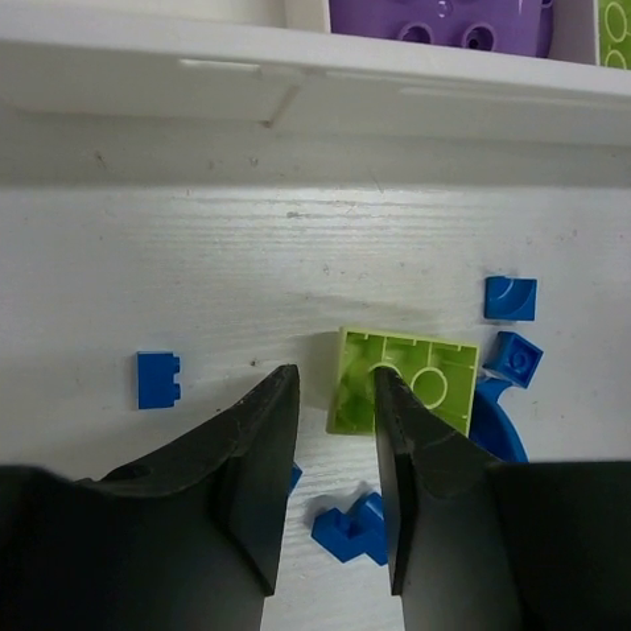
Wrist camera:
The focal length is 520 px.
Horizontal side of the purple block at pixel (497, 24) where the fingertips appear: left
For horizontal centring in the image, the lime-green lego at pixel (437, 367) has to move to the left.
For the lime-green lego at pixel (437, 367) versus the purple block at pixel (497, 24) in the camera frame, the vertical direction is down.
